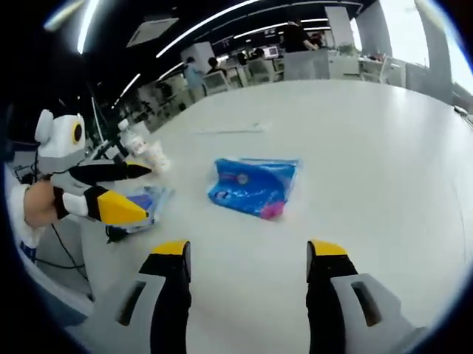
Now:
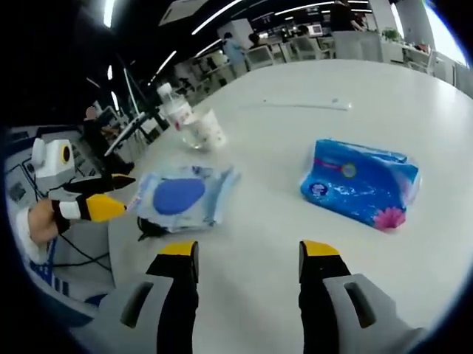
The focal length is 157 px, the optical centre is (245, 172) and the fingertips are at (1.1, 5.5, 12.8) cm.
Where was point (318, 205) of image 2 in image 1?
[222, 206]
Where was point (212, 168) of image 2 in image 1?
[157, 186]
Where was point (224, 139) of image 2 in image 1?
[168, 163]
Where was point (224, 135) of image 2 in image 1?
[168, 160]
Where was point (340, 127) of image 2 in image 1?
[253, 146]
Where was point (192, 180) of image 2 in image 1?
[143, 196]
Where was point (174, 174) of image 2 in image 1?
[131, 192]
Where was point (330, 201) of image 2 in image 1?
[228, 202]
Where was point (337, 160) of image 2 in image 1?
[234, 172]
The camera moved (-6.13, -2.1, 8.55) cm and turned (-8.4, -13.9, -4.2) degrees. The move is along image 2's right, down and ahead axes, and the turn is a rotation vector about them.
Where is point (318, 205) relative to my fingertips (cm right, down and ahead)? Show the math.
Match in image 1: (222, 206)
Lens distortion: too large to triangulate
Estimated depth ≈ 15.6 cm
Right of the camera ≈ 8.1 cm
Down from the camera ≈ 3.6 cm
Offset = (right, down, depth) − fingertips = (8.1, 3.6, 15.6) − (1.1, 5.5, 12.8) = (7.0, -1.9, 2.8) cm
If I closed now, would that point be between the fingertips? no
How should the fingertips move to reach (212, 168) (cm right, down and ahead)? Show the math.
Match in image 1: (157, 186)
Lens distortion: too large to triangulate
Estimated depth ≈ 26.1 cm
Right of the camera = (x − centre x) × depth / focal length = (212 − 245) × 26.1 / 157 = -5.5 cm
Down from the camera = (y − centre y) × depth / focal length = (168 − 172) × 26.1 / 157 = -0.7 cm
Offset = (right, down, depth) − fingertips = (-5.5, -0.7, 26.1) − (1.1, 5.5, 12.8) = (-6.6, -6.2, 13.3) cm
If I closed now, would that point be between the fingertips? no
